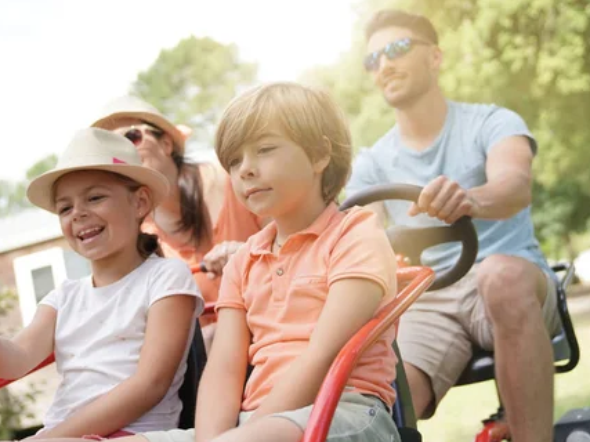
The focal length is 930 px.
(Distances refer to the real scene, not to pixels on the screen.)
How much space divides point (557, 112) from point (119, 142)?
1389cm

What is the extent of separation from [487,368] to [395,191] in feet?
2.11

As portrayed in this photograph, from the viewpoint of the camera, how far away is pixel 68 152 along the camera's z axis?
2.40 meters

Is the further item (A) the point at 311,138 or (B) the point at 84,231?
(B) the point at 84,231

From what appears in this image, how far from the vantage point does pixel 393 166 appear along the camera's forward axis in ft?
10.3

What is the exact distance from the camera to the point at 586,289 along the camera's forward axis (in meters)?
21.4

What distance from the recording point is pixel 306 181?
2.01 m

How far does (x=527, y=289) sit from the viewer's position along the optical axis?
8.14 feet

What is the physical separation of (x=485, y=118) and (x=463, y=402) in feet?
20.3

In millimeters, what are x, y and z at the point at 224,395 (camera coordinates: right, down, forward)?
(-148, 367, 1957)

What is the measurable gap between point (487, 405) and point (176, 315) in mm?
6387

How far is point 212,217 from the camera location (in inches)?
133

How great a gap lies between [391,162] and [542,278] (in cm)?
76

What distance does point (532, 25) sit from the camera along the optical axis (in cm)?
1465

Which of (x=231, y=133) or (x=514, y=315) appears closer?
(x=231, y=133)

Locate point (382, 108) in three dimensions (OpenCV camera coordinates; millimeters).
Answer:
(1484, -1920, 15776)

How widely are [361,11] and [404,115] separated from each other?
13319mm

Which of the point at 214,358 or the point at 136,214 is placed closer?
the point at 214,358

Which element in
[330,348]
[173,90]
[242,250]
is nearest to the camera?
[330,348]

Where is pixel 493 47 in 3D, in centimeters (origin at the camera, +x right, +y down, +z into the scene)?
(321, -280, 1487)

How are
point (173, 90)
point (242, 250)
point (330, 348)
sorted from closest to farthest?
point (330, 348) < point (242, 250) < point (173, 90)

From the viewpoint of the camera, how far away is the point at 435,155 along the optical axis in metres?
3.05

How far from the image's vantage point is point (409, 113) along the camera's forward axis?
312cm
